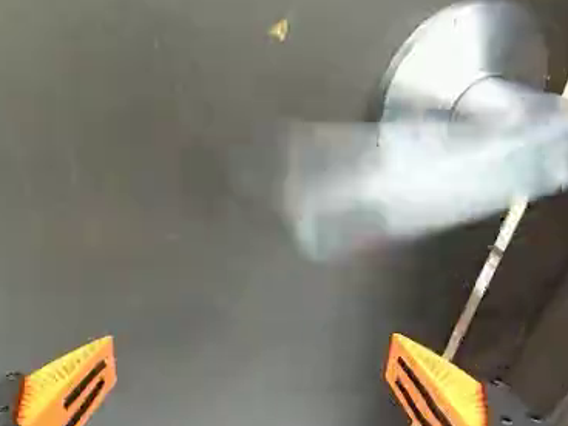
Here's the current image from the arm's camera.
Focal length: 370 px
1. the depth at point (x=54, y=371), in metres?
0.117 m
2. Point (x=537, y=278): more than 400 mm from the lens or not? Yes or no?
No
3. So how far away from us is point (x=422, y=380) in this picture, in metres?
0.147 m
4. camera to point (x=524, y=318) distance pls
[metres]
0.219 m
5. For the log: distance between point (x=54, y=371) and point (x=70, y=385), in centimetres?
0.8 cm
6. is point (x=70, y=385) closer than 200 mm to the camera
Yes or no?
Yes
